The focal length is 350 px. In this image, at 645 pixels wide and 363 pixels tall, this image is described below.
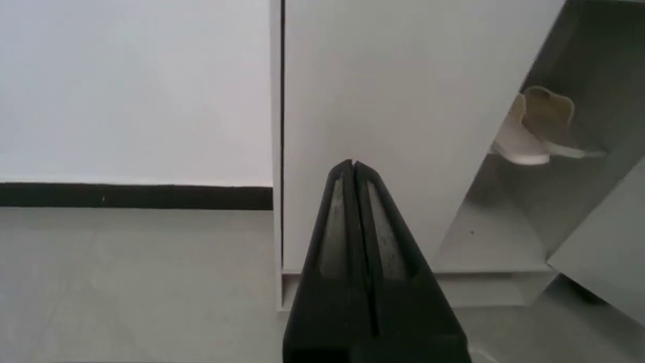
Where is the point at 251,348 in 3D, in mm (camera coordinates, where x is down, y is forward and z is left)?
(266, 544, 113)

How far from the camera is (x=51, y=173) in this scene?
65.8 centimetres

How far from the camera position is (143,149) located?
25.03 inches

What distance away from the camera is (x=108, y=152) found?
2.088 feet

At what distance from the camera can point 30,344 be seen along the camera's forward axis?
0.526 m

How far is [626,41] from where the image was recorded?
1.466 ft

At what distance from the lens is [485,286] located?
0.631 meters

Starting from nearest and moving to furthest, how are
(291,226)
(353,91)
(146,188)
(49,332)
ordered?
1. (353,91)
2. (291,226)
3. (49,332)
4. (146,188)

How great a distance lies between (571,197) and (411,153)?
0.336 metres

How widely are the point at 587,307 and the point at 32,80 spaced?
3.430 feet

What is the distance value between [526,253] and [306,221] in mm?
397

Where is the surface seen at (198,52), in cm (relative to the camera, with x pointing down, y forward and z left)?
(-19.7, 53.0, 18.8)

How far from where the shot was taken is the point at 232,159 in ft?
2.178

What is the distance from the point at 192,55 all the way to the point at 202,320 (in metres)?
0.425

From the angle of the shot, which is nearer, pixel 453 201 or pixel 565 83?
pixel 453 201

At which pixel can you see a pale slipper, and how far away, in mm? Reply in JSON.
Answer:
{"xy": [537, 127], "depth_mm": 473}

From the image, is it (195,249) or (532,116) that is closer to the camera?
(532,116)

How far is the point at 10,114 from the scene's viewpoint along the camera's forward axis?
57.9 centimetres
